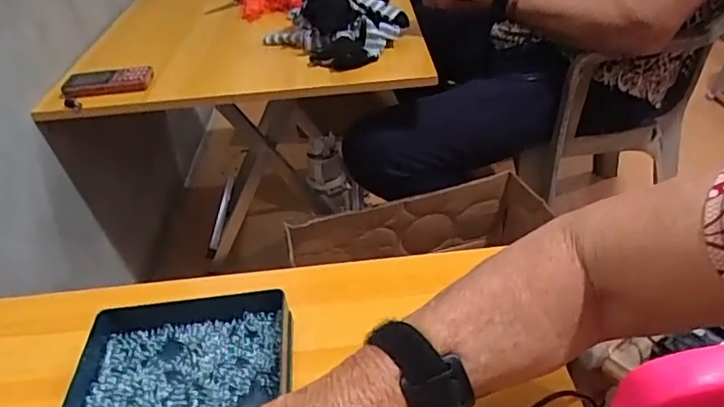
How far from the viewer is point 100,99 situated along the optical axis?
2.764 ft

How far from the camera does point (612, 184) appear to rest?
144.5cm

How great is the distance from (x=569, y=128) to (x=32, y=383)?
0.849 meters

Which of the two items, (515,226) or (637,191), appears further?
(637,191)

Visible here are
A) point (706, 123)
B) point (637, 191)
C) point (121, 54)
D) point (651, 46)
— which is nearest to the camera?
point (651, 46)

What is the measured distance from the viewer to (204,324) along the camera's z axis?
0.448 meters

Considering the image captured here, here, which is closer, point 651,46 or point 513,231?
point 651,46

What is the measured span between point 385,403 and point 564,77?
77.0 cm

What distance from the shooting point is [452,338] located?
0.999 feet

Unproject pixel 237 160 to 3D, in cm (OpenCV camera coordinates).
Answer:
(-37.2, -12.9, 169.7)

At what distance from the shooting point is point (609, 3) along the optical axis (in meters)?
0.804

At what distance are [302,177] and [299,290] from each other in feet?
2.223

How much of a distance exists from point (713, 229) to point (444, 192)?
709 millimetres

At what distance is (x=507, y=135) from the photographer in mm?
972

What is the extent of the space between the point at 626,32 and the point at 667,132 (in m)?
0.297

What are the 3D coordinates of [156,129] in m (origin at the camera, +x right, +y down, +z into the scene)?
(-0.480, -0.173, 1.329)

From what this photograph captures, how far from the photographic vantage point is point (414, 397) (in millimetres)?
293

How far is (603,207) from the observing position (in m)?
1.411

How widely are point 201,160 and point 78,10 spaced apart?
620 mm

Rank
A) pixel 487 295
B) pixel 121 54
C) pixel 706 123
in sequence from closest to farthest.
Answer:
1. pixel 487 295
2. pixel 121 54
3. pixel 706 123

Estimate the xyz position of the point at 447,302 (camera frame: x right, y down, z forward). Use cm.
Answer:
(4.8, 5.5, 31.9)

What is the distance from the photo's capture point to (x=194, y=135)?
1.786 meters
